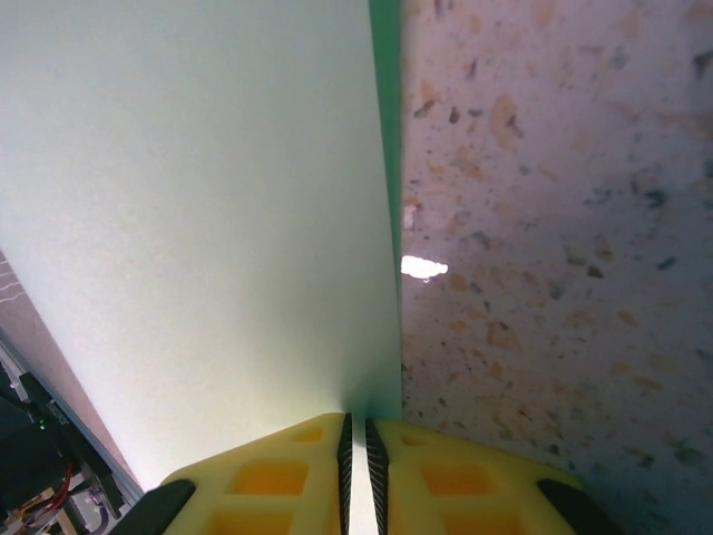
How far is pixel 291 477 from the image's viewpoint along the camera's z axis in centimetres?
6.9

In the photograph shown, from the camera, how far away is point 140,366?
0.496 ft

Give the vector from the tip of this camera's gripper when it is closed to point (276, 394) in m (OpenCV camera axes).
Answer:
(-0.021, -0.005, 0.012)

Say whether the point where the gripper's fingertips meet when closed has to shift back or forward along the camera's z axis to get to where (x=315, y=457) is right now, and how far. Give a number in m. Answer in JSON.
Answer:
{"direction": "back", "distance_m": 0.024}

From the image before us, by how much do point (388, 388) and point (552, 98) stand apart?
0.06 m

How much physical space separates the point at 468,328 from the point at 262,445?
0.04 m

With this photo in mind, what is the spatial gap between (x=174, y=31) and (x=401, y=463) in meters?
0.08

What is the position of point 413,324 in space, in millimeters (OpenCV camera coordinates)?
(9, 9, 73)

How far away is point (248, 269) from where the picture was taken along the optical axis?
0.296ft

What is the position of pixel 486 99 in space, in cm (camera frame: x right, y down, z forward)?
(1.5, -2.0, 5.1)

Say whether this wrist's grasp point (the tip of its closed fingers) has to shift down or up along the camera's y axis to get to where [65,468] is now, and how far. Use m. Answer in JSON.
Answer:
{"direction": "down", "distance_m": 0.151}

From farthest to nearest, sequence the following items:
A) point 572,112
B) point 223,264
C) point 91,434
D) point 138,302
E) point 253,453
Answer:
1. point 91,434
2. point 138,302
3. point 223,264
4. point 253,453
5. point 572,112

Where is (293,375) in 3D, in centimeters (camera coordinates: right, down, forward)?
(-1.4, 2.3, 9.7)

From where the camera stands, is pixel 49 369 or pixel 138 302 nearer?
pixel 138 302

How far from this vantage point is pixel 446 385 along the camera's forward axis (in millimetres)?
74

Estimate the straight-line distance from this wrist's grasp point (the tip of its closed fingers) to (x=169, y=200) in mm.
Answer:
67

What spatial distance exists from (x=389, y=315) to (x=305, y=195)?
0.081 feet

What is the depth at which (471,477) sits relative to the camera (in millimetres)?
69

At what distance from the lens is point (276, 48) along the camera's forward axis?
0.06 meters

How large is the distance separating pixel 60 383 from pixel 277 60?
1.322ft

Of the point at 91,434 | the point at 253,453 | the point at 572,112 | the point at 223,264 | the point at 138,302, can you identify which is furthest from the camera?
the point at 91,434

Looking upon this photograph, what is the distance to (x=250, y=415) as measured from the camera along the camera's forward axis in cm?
11.8

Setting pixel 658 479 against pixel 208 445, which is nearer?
pixel 658 479

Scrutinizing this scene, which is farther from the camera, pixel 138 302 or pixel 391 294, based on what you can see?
pixel 138 302

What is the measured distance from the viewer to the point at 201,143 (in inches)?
3.24

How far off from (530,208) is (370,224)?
0.97 inches

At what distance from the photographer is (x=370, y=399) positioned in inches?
3.38
